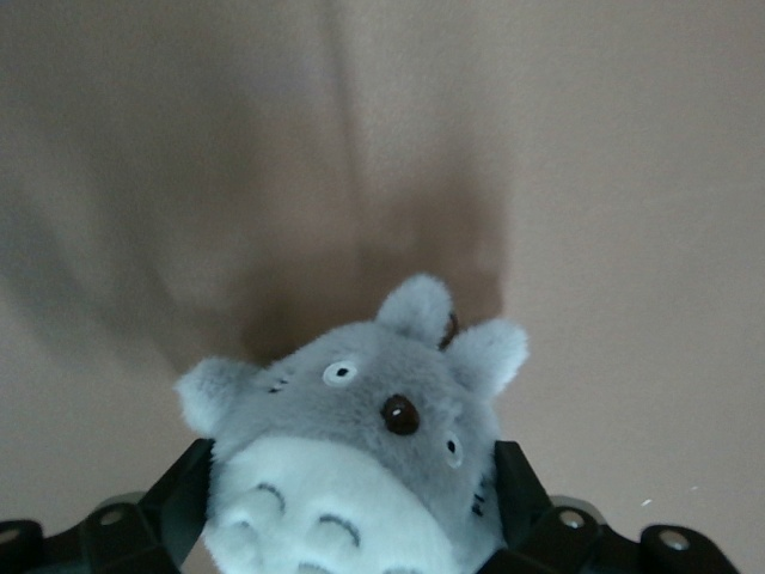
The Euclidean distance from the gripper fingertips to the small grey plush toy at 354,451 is 2.3 in.
